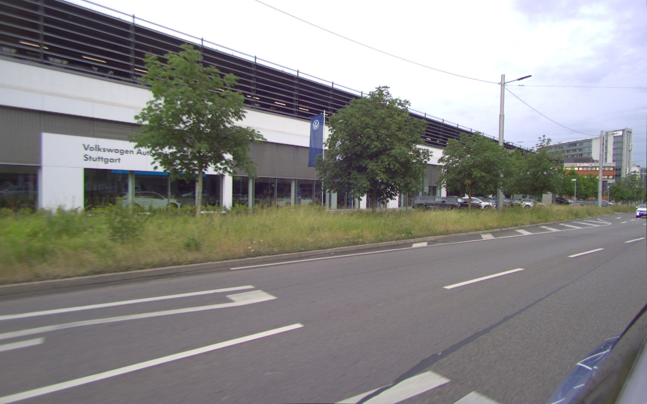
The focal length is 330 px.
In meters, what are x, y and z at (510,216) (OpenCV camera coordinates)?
(12.41, 1.13, 21.71)

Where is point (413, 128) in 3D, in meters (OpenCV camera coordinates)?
(5.12, -3.63, 18.10)

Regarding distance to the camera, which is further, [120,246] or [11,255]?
[120,246]

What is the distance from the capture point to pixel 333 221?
42.0ft

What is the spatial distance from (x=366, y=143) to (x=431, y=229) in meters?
5.10

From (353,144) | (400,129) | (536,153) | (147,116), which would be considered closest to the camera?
(147,116)

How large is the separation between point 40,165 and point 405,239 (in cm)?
2066

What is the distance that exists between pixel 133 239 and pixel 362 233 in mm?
6994

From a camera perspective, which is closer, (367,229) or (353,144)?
(367,229)

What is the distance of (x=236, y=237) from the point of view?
8.94 metres

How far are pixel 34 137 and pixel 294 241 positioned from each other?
1845cm

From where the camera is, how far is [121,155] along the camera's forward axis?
847 inches

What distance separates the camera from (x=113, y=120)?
21.2 m

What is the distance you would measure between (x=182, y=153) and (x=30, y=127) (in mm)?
12014

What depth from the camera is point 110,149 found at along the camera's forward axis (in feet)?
69.1

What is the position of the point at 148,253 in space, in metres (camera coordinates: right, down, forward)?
(-3.71, 1.15, 7.28)

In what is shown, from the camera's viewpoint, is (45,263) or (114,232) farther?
(114,232)

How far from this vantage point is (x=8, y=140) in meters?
18.2

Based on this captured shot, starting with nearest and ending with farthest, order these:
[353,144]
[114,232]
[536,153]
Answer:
[114,232] → [353,144] → [536,153]

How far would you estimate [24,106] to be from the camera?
18.3 meters

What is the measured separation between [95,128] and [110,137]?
2.99ft

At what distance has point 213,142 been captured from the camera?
1491cm

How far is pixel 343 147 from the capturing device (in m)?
17.5
